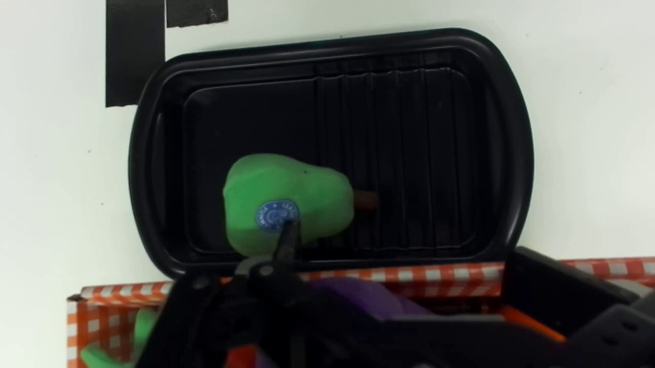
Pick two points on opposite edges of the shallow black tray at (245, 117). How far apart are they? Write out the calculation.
Real size ≈ 25.7 cm
Edge pixels: (128, 162), (532, 141)
Apparent size = sqrt((532 - 128)^2 + (162 - 141)^2) = 405 px
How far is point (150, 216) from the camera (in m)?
0.248
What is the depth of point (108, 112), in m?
0.290
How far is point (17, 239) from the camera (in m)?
0.294
